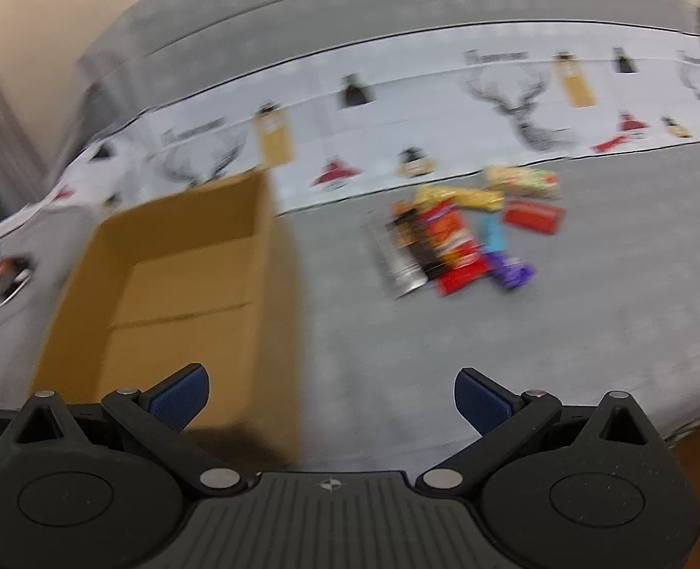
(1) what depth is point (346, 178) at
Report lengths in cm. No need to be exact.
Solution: 62 cm
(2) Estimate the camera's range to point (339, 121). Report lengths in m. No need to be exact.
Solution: 0.64 m
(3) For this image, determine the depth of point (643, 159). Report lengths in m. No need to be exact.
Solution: 0.51 m
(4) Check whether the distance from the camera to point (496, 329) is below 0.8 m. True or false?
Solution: True
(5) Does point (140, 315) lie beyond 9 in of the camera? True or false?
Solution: True
